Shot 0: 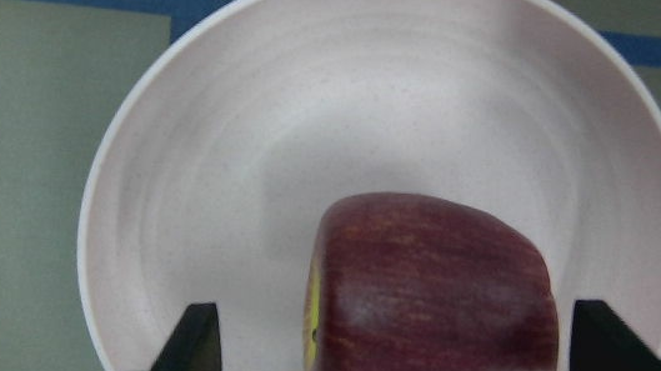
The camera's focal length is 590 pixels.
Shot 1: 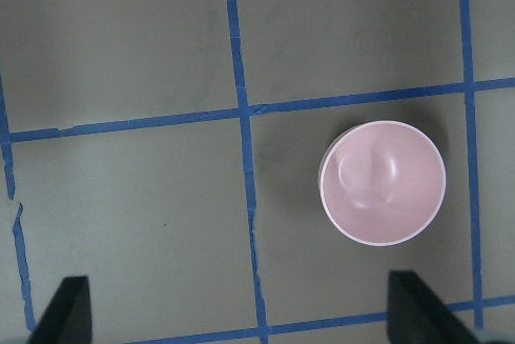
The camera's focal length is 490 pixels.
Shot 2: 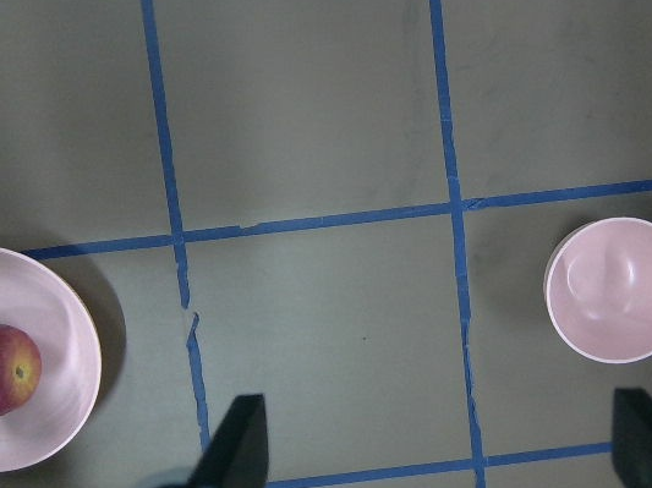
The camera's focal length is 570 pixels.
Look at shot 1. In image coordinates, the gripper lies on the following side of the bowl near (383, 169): left.
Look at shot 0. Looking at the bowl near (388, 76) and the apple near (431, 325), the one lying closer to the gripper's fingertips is the apple.
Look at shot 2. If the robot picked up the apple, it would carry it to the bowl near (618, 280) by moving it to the right in the frame.
